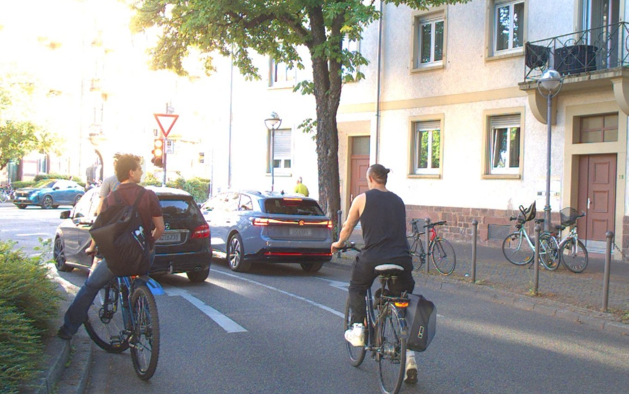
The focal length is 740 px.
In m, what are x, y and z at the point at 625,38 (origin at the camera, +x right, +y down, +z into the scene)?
(6.93, -3.38, 16.20)

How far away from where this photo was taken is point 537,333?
8.52 m

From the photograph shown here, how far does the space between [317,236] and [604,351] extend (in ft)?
23.8

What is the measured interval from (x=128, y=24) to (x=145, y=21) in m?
2.51

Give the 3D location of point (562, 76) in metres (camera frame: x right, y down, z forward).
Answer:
(5.62, -2.59, 16.56)

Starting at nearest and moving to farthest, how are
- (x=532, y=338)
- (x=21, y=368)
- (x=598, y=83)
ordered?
(x=21, y=368)
(x=532, y=338)
(x=598, y=83)

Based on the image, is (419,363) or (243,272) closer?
(419,363)

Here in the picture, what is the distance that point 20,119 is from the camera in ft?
161

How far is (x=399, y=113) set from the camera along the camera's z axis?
22942 mm

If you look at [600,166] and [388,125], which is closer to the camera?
[600,166]

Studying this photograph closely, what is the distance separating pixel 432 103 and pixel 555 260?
8467mm

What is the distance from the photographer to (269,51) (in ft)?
73.3

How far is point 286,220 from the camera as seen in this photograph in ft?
45.2

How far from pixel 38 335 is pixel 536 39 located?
15978mm

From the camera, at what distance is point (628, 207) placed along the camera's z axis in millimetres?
16098

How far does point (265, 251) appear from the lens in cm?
1379

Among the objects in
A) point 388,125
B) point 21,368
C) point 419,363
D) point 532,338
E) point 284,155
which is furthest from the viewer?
point 284,155

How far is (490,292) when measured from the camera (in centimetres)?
1175

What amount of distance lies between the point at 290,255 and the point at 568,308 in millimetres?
5457

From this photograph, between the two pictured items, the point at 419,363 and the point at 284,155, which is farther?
the point at 284,155

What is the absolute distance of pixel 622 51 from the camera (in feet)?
53.2

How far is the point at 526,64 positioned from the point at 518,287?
8.37 metres

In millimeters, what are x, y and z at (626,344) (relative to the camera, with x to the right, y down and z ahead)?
(3434, 1542, 8000)
